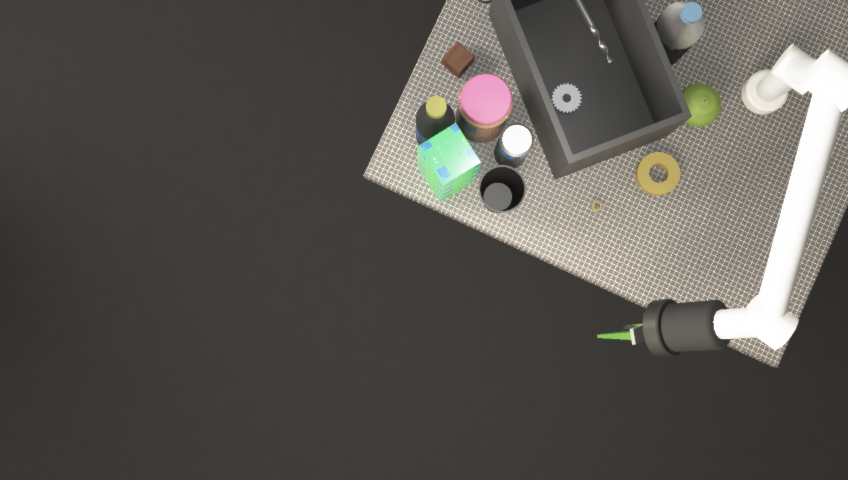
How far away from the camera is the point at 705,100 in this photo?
170.5cm

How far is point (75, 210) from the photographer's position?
2.514m

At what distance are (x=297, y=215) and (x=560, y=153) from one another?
1.021 metres

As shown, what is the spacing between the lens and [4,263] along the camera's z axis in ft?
8.211

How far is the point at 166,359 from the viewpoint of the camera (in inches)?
97.82

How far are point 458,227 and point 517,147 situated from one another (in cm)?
88.7

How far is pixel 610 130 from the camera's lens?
177.2 centimetres

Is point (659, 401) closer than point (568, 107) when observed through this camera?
No

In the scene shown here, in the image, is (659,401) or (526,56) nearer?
(526,56)

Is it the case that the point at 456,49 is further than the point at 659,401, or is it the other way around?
the point at 659,401

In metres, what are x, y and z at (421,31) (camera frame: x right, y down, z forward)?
(-0.006, -0.500, 2.554)

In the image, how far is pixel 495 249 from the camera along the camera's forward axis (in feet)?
8.234

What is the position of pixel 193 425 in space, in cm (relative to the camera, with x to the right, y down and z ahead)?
(-53.5, 43.0, 247.2)

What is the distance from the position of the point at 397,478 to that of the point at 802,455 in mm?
940

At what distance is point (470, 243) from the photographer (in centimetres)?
251.1

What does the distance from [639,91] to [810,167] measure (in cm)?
48.9

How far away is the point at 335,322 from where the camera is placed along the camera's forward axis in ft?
8.181
